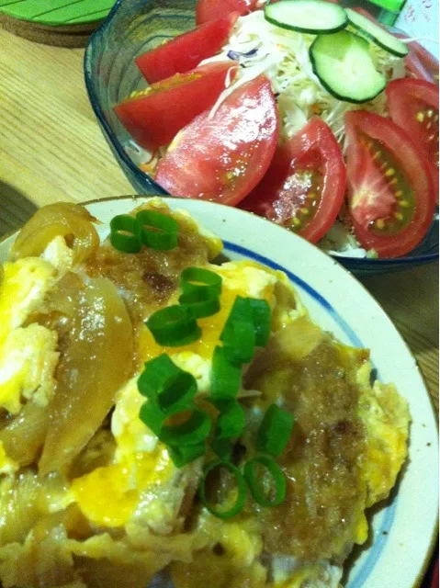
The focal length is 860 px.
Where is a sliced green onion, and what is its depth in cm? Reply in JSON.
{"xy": [167, 385], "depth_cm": 27.8}
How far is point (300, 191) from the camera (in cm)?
40.0
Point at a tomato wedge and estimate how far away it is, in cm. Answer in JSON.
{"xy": [386, 186], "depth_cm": 40.2}
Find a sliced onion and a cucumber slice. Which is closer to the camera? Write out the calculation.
Sliced onion: pixel (87, 373), depth: about 28.7 cm
Cucumber slice: pixel (346, 67), depth: about 42.1 cm
Depths: 28.7 < 42.1
Closer to the camera: sliced onion
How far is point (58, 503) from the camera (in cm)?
28.1
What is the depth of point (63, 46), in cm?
49.1
